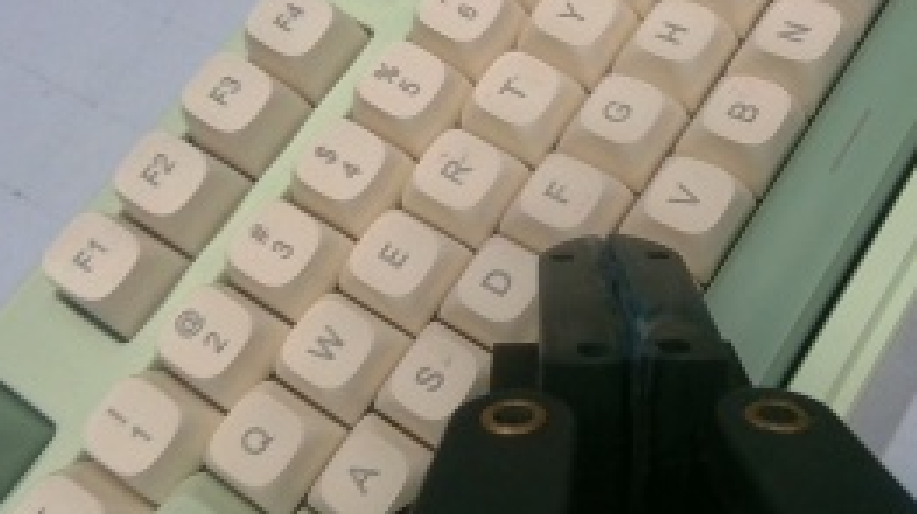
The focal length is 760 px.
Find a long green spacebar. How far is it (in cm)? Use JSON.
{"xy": [792, 257], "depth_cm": 12.0}
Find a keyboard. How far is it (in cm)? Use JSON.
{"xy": [736, 96], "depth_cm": 13.0}
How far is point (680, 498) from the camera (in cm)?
8.6
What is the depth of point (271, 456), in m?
0.121
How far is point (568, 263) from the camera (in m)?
0.102
